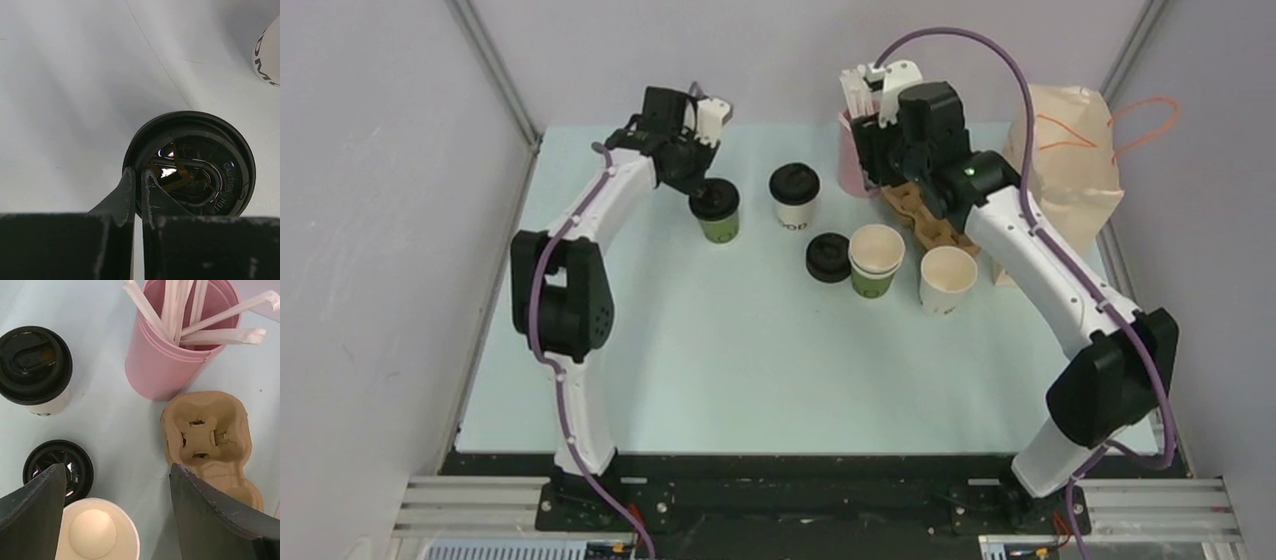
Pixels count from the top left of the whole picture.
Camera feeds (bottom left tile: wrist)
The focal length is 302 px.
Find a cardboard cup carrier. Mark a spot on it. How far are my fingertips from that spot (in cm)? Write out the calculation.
Where the fingertips would meet: pixel (113, 466), depth ≈ 14.9 cm
Cardboard cup carrier: pixel (208, 434), depth ≈ 40.8 cm
Ahead = object depth − fingertip depth = 40.8 − 14.9 = 25.9 cm
Right of the fingertips ≈ 12.8 cm
Down from the fingertips ≈ -1.4 cm
Total distance = √(ahead² + right² + down²) = √(25.9² + 12.8² + (-1.4)²) = 28.9 cm
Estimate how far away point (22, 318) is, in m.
0.459
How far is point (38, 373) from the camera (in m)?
0.314
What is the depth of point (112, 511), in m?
0.292
